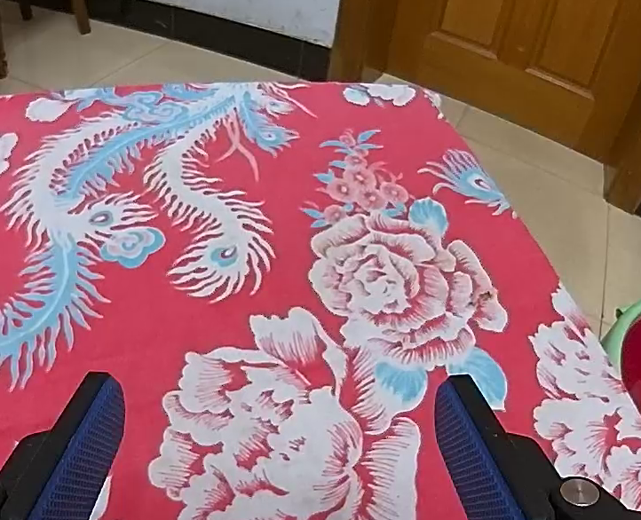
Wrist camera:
<question>I need to know: is the point at 189,102 nearer the camera than the point at 241,325 is?</question>
<answer>Nope.</answer>
<question>Where along the depth axis is the point at 375,311, counting from the camera in inches? Leave out the unit.</question>
<answer>11.7</answer>
<question>Distance between the point at 282,9 and the point at 189,102 please
(in inches) Leave out the unit.</question>
<answer>49.0</answer>
<question>The point at 559,113 vs the point at 271,271, which is nearer the lens?</question>
<answer>point at 271,271</answer>
<question>Let me know the depth of the point at 401,440. (in inches) Leave out the unit.</question>
<answer>9.6</answer>
